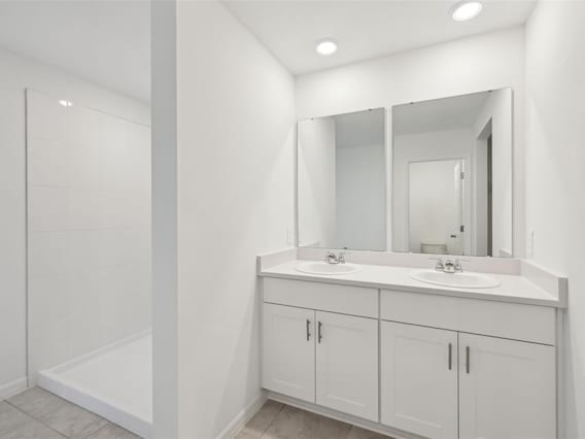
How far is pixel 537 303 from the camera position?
4.17ft

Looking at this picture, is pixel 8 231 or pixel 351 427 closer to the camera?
pixel 351 427

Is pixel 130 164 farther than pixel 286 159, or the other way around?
pixel 130 164

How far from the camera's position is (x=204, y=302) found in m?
1.48

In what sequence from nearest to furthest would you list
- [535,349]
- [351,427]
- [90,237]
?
[535,349] → [351,427] → [90,237]

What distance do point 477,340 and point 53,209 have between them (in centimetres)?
297

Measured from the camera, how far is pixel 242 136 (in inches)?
69.3

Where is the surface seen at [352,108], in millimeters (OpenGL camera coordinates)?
(467, 854, -2214)

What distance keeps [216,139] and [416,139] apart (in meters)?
1.40

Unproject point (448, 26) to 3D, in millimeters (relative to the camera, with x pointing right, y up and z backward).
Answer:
(967, 1194, -1766)

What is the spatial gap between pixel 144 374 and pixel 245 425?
1024 mm

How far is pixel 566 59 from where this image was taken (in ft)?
3.86

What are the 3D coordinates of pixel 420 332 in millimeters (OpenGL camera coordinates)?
(674, -592, -1500)

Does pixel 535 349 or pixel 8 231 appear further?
pixel 8 231

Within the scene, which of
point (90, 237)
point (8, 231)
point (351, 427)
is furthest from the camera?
point (90, 237)

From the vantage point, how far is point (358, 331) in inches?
64.9

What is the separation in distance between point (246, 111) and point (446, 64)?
1.39 m

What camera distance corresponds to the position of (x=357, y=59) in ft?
7.06

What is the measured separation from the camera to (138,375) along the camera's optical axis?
225 cm

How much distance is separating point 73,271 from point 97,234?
0.35m

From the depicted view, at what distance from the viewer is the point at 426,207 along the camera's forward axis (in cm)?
207

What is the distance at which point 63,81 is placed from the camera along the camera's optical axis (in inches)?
92.6

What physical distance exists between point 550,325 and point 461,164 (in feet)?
3.60
